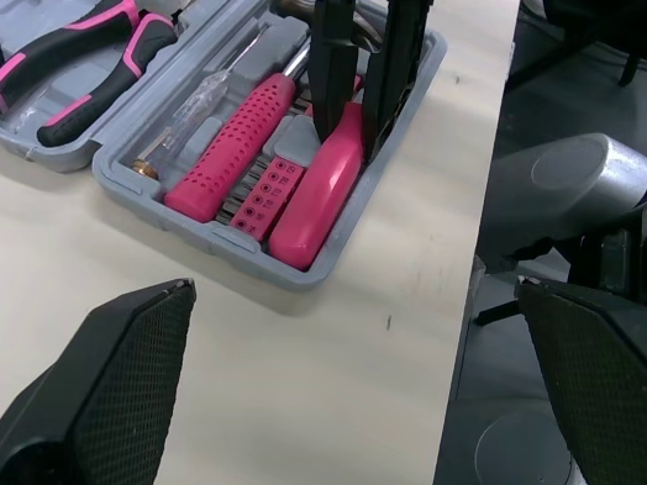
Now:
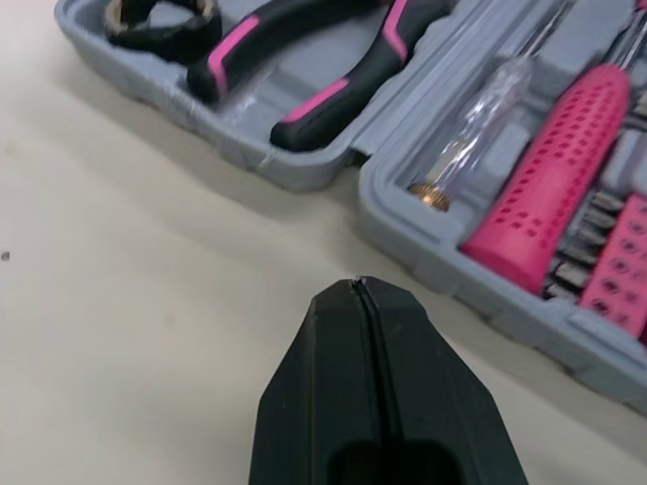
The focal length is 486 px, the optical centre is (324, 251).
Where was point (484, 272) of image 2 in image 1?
[167, 209]
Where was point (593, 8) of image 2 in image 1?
[276, 33]
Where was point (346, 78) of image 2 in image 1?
[91, 93]
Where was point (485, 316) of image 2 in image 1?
[184, 238]
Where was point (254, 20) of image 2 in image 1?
[23, 54]
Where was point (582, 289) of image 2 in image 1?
[234, 215]
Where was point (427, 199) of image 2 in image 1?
[141, 170]
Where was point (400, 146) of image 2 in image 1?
[125, 137]
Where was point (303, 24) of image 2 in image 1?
[65, 54]
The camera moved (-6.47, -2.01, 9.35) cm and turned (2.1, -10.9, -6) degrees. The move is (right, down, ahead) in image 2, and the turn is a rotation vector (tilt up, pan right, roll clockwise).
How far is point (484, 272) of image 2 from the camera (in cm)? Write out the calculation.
In image 1: (167, 209)
Lens distortion: small
Without the rotation = (167, 209) rotated by (-2.1, 10.9, 6) degrees = (268, 217)
Disparity in x = 268 - 484 = -216 px
Pixels from centre = 268 - 324 = -56 px
Depth = (focal length * move right - pixels from centre * move ahead) / disparity = (486 * (-6.47) - (-56) * 9.35) / (-216) = (-3144.42 - (-523.6)) / (-216) = -2620.82 / (-216) = 12.1 cm
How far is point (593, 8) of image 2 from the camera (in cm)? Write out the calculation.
In image 1: (276, 33)
Lens distortion: small
Without the rotation = (276, 33) rotated by (-2.1, 10.9, 6) degrees = (391, 54)
Disparity in x = 391 - 593 = -202 px
Pixels from centre = 391 - 324 = 67 px
Depth = (focal length * move right - pixels from centre * move ahead) / disparity = (486 * (-6.47) - 67 * 9.35) / (-202) = (-3144.42 - 626.45) / (-202) = -3770.87 / (-202) = 18.7 cm
